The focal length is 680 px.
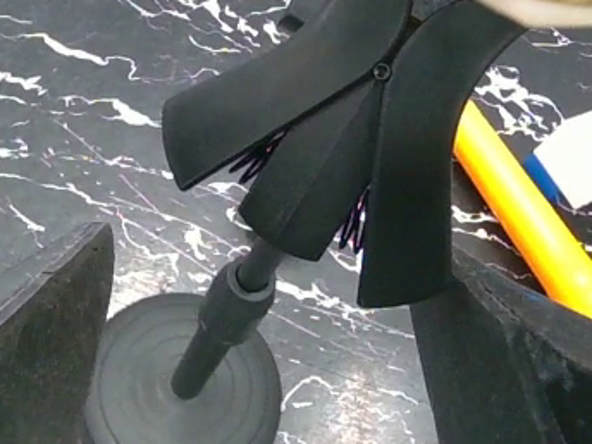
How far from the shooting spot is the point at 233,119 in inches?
5.02

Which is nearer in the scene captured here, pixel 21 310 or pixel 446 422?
pixel 21 310

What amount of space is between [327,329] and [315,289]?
0.083ft

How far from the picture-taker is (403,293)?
0.127m

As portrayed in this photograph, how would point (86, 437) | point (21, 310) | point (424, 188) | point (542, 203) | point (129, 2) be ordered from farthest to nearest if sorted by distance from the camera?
point (129, 2), point (542, 203), point (86, 437), point (424, 188), point (21, 310)

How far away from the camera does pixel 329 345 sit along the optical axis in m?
0.411

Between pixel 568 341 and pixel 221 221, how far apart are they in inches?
13.90

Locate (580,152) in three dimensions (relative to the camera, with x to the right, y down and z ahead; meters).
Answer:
(0.187, -0.046, 0.447)

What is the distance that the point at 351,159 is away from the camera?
120 millimetres

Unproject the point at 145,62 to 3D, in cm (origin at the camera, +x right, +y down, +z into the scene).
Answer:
(-10.8, -11.4, 47.2)

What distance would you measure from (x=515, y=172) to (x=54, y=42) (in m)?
0.334

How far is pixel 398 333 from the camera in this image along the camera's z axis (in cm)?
42.6

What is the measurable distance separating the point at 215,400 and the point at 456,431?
265mm

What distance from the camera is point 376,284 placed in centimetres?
12.6

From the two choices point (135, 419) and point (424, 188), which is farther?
point (135, 419)

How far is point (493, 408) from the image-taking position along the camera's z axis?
0.097m

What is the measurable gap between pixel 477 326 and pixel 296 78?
0.052 metres

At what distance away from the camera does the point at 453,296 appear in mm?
118

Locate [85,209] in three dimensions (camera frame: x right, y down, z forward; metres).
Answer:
(-0.130, -0.008, 0.411)

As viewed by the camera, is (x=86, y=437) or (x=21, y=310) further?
(x=86, y=437)

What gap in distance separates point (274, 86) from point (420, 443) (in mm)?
322

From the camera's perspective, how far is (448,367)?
120 millimetres

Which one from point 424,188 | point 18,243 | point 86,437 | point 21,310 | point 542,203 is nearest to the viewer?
point 21,310
